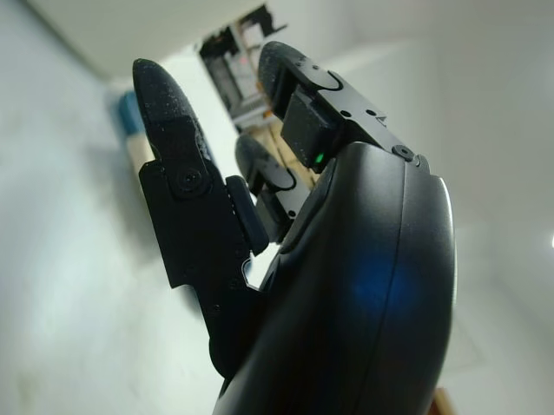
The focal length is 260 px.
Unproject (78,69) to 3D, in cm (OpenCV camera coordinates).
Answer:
(-16.7, -11.6, 20.9)

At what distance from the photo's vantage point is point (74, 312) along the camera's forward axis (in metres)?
0.140

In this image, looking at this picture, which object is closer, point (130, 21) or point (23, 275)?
point (23, 275)

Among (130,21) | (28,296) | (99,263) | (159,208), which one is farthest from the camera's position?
(130,21)

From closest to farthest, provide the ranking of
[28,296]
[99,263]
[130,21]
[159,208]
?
[159,208] < [28,296] < [99,263] < [130,21]

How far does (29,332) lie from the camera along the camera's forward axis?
0.379 feet

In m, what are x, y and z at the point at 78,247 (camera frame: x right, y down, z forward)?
(-0.122, 0.024, 0.156)

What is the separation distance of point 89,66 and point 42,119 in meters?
0.095

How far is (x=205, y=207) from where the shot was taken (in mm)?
76

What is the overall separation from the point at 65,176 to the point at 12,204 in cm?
4.1

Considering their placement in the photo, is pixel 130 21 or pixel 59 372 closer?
pixel 59 372

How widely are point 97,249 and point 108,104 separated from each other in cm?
14.2

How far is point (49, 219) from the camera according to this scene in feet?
0.473

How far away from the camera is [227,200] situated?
3.05 inches

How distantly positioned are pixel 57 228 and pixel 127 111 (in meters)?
0.138

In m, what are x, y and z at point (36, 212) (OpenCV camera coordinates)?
(-0.133, 0.003, 0.138)

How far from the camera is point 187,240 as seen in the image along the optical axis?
7.3 cm

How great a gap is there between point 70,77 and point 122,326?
19.5cm

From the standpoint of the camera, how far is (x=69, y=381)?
12.6 cm

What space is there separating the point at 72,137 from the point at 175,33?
12.6 centimetres

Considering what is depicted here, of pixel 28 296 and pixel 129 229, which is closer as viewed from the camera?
pixel 28 296

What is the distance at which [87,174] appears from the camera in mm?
181

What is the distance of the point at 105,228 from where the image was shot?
180 mm
